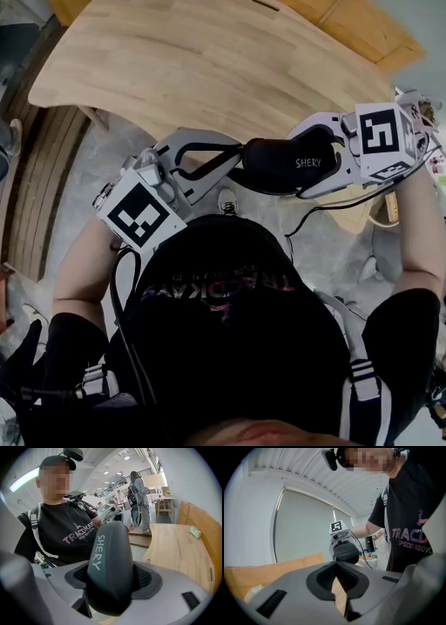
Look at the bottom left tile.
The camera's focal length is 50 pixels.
**Question:** Is the distance from the camera to the spot at (x=126, y=572) greater than the distance to the spot at (x=140, y=534)? Reply YES or NO.
**Answer:** NO

**Question:** Can you tell me whether the case @ (x=109, y=565) or the spot at (x=127, y=507) is closer to the camera?
**Answer:** the case @ (x=109, y=565)

**Question:** I want to know how far the spot at (x=159, y=530) is from the camera.
**Answer:** 0.539 m

**Question:** Work out how far the spot at (x=123, y=545) is from the camera's viewpoint.
**Answer:** 0.091 m

**Question:** Give me the direct distance from the case @ (x=109, y=565) to the spot at (x=123, y=545).
**Answer:** 0.042 m

